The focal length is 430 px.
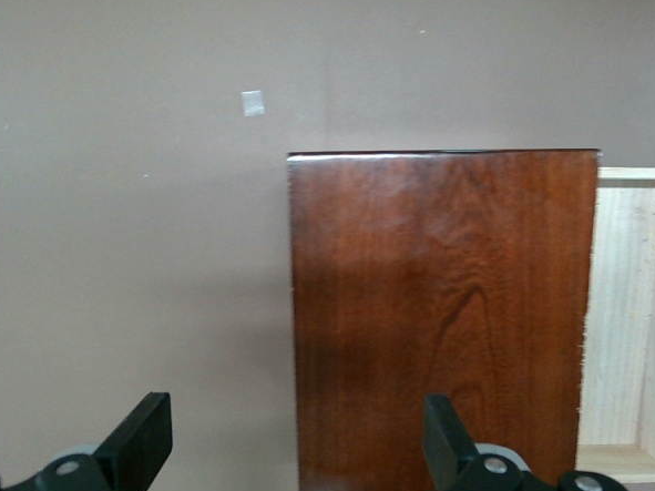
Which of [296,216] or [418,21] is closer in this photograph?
[296,216]

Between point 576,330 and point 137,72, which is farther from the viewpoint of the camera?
point 137,72

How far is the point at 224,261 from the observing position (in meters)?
0.560

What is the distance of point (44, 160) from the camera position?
0.536 m

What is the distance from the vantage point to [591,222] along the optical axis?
0.356 metres

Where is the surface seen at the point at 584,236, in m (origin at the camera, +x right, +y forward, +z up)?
(0.215, 0.358, 0.007)

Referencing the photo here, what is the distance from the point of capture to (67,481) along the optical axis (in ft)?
0.328

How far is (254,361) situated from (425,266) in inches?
12.52

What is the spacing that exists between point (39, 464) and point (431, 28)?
0.784 metres

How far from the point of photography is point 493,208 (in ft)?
1.156

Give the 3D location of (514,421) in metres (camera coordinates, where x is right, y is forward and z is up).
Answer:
(0.167, 0.381, -0.158)

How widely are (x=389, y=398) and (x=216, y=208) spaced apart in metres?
0.320

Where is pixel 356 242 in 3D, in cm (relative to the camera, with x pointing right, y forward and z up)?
(2.4, 35.3, 0.3)

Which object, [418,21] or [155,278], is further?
[155,278]

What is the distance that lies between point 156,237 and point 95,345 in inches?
6.74

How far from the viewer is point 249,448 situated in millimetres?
597

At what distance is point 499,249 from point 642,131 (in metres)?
0.361

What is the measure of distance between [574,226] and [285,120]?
1.137 ft

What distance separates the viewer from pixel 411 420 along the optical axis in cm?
37.8

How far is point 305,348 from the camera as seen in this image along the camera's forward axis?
14.43 inches

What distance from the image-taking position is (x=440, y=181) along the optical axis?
0.348 m
